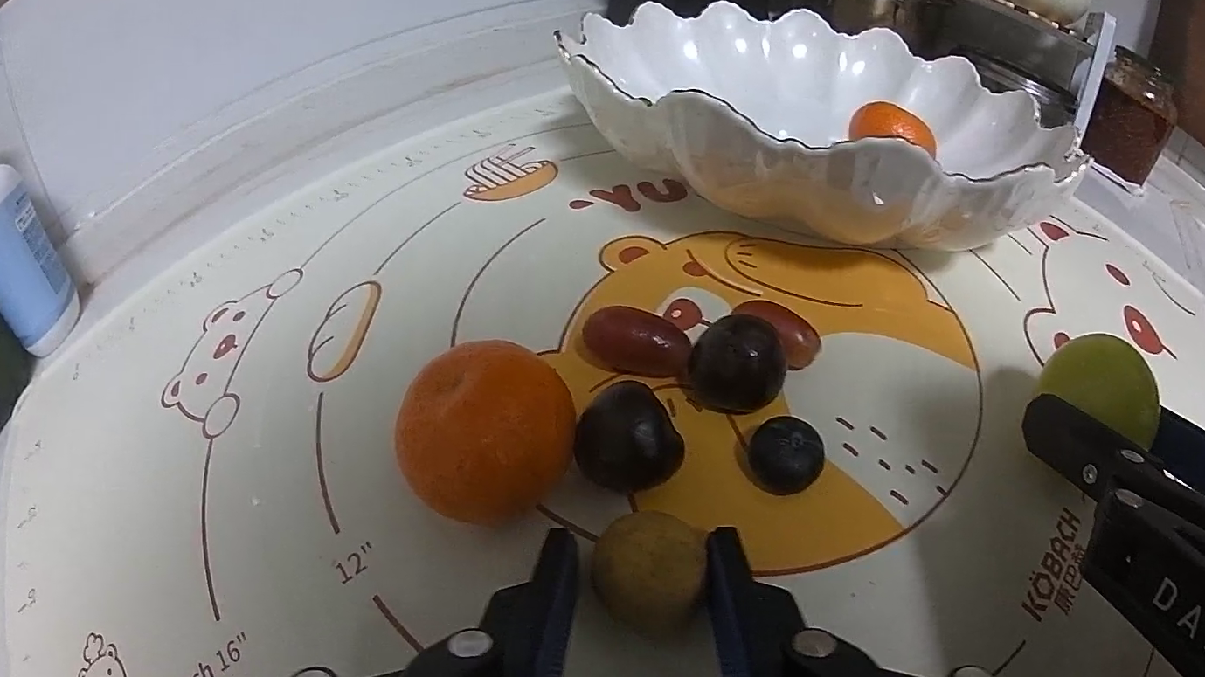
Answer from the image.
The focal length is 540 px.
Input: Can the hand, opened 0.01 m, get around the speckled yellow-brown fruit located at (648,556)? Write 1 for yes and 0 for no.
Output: 0
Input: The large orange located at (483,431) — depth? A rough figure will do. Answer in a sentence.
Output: The depth of the large orange located at (483,431) is 0.11 m.
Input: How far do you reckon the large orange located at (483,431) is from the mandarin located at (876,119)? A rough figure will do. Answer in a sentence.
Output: Measured in 3D, the distance from the large orange located at (483,431) to the mandarin located at (876,119) is 0.24 m.
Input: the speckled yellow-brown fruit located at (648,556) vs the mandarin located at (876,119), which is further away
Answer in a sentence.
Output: Measured from the camera, the farther of the speckled yellow-brown fruit located at (648,556) and the mandarin located at (876,119) is the mandarin.
